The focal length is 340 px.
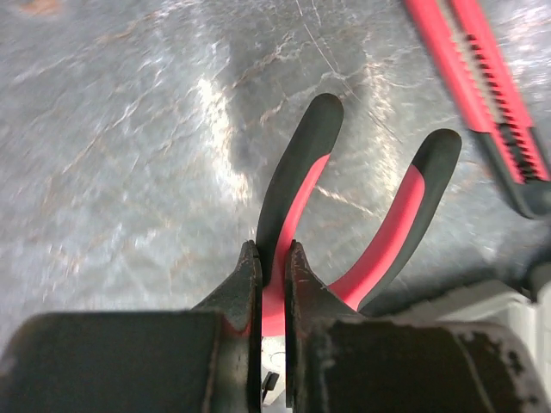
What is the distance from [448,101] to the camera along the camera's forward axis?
0.566ft

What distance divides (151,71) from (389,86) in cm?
11.6

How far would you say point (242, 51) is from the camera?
158 millimetres

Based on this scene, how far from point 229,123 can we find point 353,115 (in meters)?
0.064

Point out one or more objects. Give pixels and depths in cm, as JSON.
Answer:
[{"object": "knife", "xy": [482, 77], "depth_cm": 15.8}, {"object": "pliers", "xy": [297, 172], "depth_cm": 11.6}]

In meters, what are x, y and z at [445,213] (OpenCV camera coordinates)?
(0.100, 0.004, 0.205)

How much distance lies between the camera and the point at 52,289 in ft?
0.718

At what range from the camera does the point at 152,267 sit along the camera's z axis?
0.214m

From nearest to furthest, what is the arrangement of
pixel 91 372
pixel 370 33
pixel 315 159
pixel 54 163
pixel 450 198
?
pixel 91 372, pixel 315 159, pixel 370 33, pixel 54 163, pixel 450 198

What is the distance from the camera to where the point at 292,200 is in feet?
0.395

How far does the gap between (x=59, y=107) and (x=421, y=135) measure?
0.611ft

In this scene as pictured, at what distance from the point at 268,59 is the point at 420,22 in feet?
0.233

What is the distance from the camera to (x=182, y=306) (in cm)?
23.1

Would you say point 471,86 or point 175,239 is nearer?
point 471,86

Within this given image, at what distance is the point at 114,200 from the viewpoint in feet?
0.627

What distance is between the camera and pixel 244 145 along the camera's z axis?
17.9cm

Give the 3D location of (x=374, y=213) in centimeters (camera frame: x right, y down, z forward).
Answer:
(5.7, 0.4, 20.2)

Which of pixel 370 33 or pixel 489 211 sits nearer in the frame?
pixel 370 33
